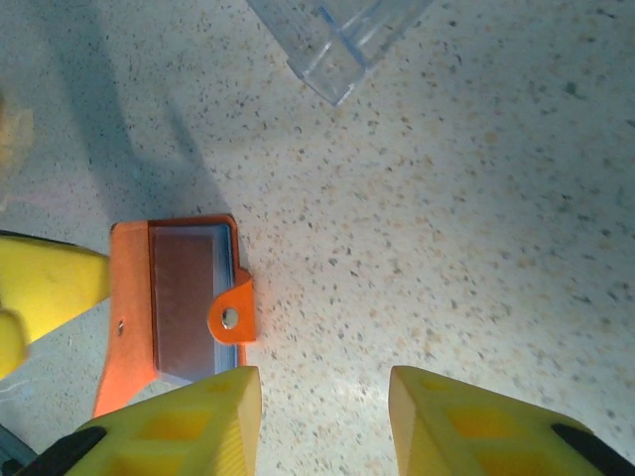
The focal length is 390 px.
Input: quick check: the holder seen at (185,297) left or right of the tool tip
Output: left
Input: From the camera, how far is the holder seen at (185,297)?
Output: around 228mm
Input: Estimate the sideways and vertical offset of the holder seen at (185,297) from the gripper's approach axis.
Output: 81mm left; 58mm down
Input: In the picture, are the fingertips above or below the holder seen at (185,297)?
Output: below
